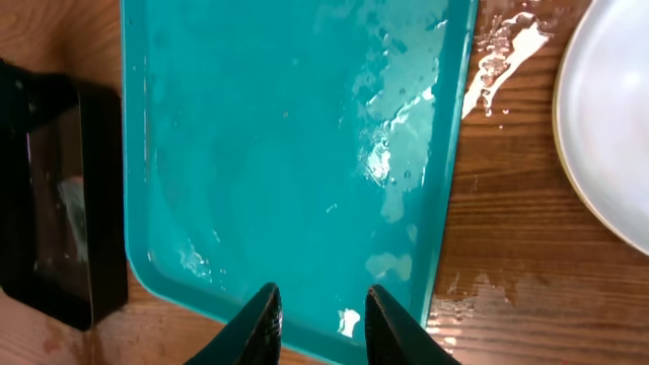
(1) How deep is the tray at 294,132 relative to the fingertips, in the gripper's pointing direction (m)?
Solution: Approximately 0.181 meters.
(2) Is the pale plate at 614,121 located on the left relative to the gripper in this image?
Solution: No.
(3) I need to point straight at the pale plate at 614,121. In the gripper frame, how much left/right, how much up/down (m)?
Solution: It's 0.158 meters to the right and 0.028 meters up.
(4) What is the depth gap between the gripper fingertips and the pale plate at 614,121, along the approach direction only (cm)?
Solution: Estimated 10.3 centimeters.
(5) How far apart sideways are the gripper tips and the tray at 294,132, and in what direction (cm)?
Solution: Best guess: 2.2 centimeters to the left.
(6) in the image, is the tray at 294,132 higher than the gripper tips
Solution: Yes.
